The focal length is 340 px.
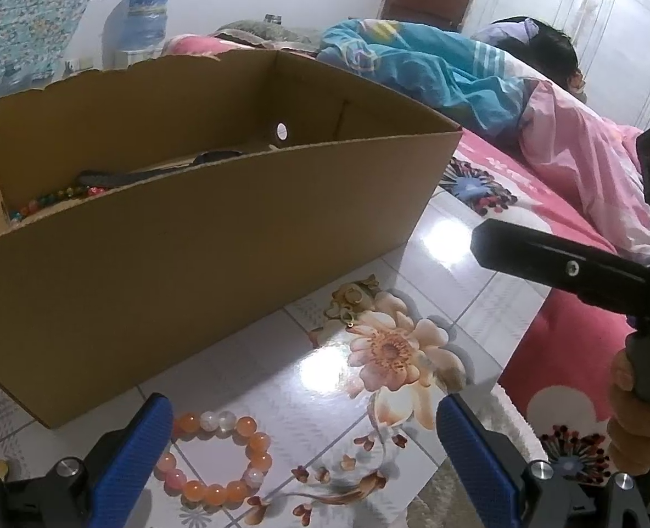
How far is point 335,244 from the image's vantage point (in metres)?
0.198

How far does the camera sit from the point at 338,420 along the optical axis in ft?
0.541

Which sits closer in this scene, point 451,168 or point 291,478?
point 291,478

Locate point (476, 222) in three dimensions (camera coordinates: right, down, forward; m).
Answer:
(0.158, -0.047, 0.325)

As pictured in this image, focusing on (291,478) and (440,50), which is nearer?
(291,478)

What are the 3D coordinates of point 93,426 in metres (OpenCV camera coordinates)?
(-0.114, 0.077, 0.123)

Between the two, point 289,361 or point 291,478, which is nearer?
point 291,478

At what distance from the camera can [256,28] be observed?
0.732 meters

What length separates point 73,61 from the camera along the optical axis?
4.145ft

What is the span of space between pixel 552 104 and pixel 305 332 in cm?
68.5

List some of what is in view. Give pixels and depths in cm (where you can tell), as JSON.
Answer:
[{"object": "coloured bead string", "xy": [48, 202]}, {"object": "floral tabletop", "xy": [454, 268], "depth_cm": 28.5}, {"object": "open cardboard box", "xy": [169, 290], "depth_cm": 12.1}, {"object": "dark strap", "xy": [158, 172]}, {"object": "person", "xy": [548, 54]}]

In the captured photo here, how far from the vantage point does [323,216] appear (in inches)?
6.52

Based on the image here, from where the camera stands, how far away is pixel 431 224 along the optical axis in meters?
0.315

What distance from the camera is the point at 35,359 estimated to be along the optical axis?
0.086 meters

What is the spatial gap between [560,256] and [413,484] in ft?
0.436

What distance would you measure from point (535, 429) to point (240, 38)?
1022mm

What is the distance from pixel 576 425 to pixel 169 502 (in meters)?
0.423

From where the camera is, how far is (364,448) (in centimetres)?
15.6
